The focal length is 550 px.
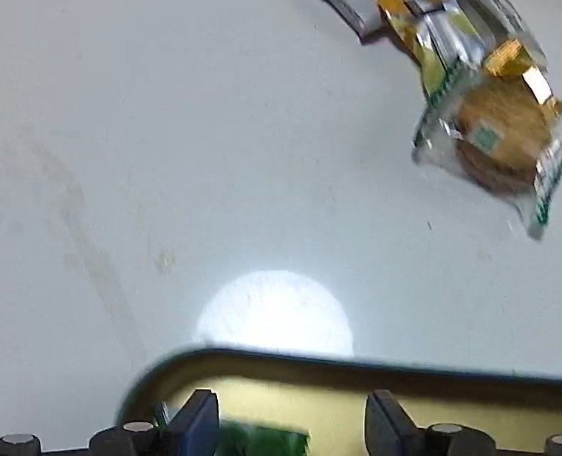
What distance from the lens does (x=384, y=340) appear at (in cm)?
23.5

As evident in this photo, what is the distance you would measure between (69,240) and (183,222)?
0.060 meters

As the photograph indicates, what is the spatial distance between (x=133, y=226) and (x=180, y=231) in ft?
0.080

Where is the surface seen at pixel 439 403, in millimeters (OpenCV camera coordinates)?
(67, 73, 215)

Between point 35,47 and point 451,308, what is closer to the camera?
point 451,308

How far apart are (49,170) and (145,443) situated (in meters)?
0.219

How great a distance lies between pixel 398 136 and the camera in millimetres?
279

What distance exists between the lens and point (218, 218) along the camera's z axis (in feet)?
0.865

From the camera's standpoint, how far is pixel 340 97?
0.954ft

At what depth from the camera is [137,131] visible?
28.8 centimetres

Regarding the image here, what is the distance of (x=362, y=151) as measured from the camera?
27.6 centimetres

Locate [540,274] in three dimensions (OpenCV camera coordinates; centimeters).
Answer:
(12.6, 2.1, 24.5)

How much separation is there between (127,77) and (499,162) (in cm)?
20.9

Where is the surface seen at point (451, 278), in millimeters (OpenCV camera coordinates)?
(79, 23, 246)

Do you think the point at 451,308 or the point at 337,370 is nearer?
the point at 337,370

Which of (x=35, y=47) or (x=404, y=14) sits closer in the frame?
(x=404, y=14)

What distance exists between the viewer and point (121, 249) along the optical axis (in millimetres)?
259

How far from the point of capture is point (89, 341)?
0.791 feet

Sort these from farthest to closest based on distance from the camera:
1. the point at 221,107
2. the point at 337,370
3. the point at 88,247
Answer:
the point at 221,107 > the point at 88,247 > the point at 337,370

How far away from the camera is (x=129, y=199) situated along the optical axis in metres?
0.271

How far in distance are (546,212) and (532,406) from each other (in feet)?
0.322

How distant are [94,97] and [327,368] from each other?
203 millimetres

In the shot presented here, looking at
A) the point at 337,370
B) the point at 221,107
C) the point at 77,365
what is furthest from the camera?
the point at 221,107
